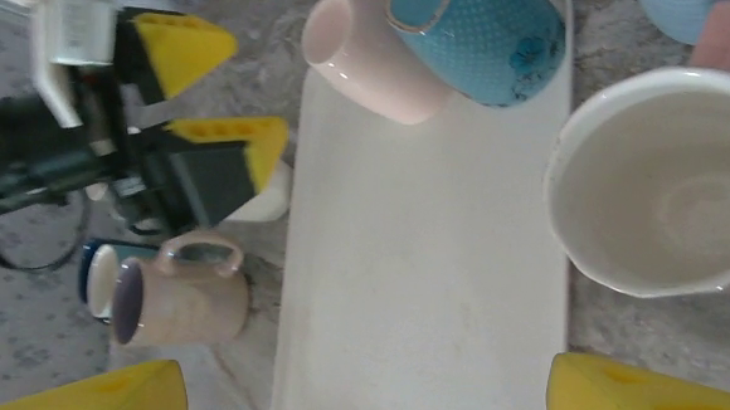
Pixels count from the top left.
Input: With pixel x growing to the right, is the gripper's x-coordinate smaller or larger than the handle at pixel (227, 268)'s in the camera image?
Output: larger
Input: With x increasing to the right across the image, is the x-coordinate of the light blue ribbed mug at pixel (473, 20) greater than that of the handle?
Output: yes
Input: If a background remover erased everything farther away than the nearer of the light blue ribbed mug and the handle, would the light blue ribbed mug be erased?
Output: no
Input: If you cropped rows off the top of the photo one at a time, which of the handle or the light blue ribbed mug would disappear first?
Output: the light blue ribbed mug
